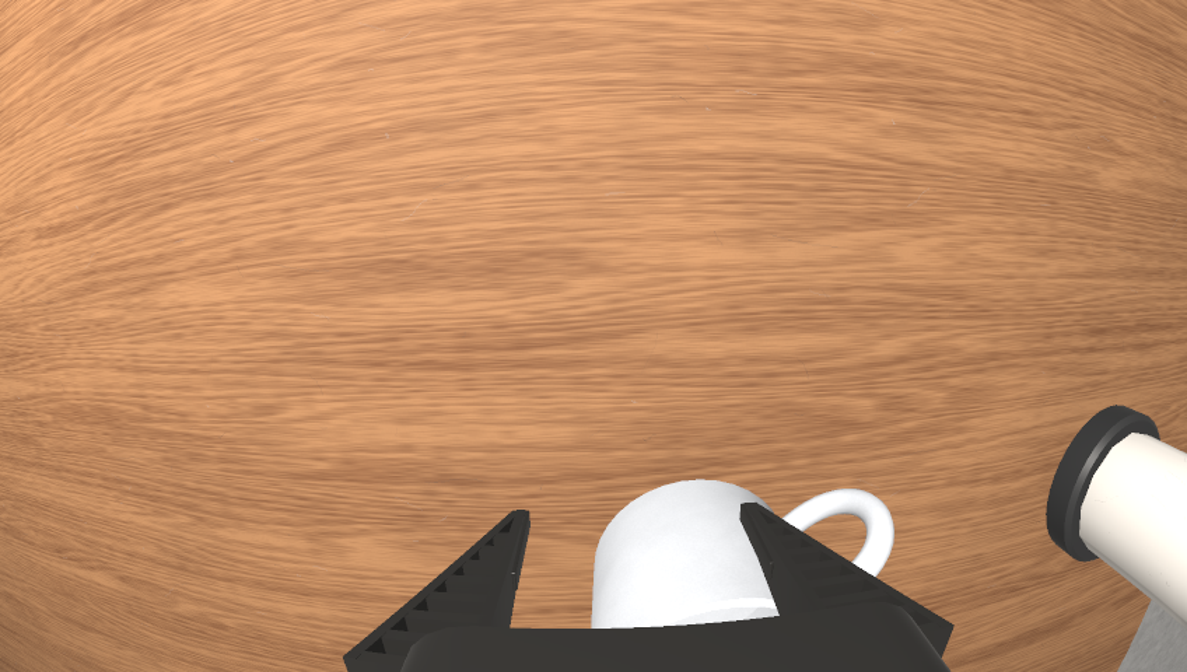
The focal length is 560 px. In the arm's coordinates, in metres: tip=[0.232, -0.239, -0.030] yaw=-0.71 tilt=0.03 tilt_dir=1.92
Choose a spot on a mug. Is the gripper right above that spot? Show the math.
Mug: pixel (707, 555)
Where the gripper would land: (628, 432)
Gap right in the picture ≈ 0.024 m
Gap up in the picture ≈ -0.022 m
Picture right, in the arm's axes = (cos(yaw), sin(yaw)) = (cos(-0.71), sin(-0.71)) = (0.758, -0.652)
Picture up, in the arm's axes = (-sin(yaw), cos(yaw)) = (0.652, 0.758)
Move = gap right × picture right + gap up × picture up = 0.024 × (0.758, -0.652) + (-0.022) × (0.652, 0.758) = (0.004, -0.032) m
Target = tip + move = (0.232, -0.239) + (0.004, -0.032) = (0.236, -0.271) m
Length of the move = √(0.004² + (-0.032)²) = 0.032 m
Lined up (within 0.02 m)? 0.032 ≥ 0.02, so no
